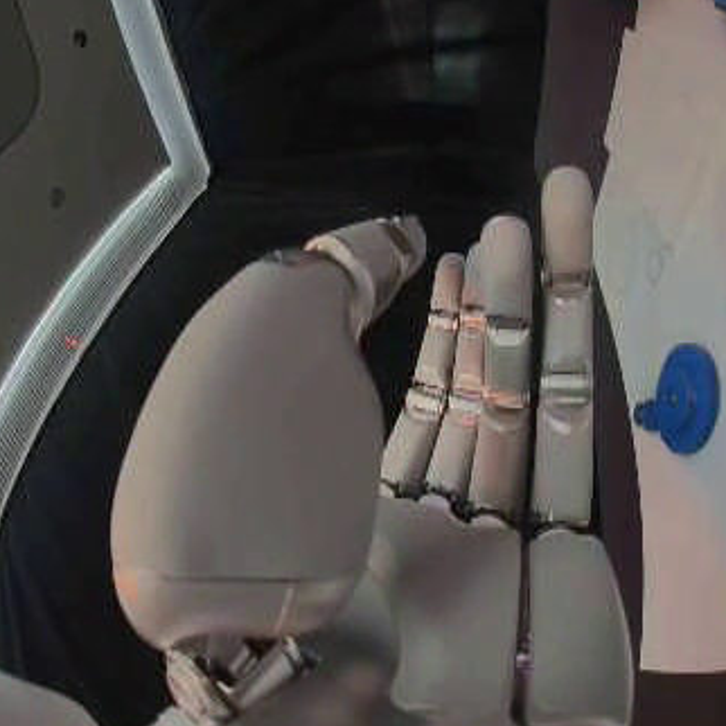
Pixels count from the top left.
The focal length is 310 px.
Prompt: If I'm looking through this camera, how far away is the spot at pixel (174, 280) in millimeters? A rough figure will do.
Response: About 1011 millimeters.

Prompt: Of the two, the spot at pixel (305, 158) and the spot at pixel (618, 287), which is closest to the camera?
Response: The spot at pixel (618, 287).

Prompt: Tell me the distance from the viewpoint to the spot at pixel (120, 165). Report lengths in millimeters. A rough figure will do.
Response: About 969 millimeters.

Prompt: Can you tell how far the spot at pixel (262, 138) is from the camera in millimeters? A rough figure will do.
Response: About 1136 millimeters.

Prompt: Please report the distance between the lens and the spot at pixel (289, 158). Report lengths in millimeters. A rough figure will do.
Response: About 1152 millimeters.

Prompt: Measure how far the spot at pixel (618, 287) and the spot at pixel (289, 158) are from each other. Report lengths in millimeters. A rough figure will do.
Response: About 1247 millimeters.

Prompt: Is the spot at pixel (174, 262) more distant from the camera than 2000 millimeters?
Response: No.

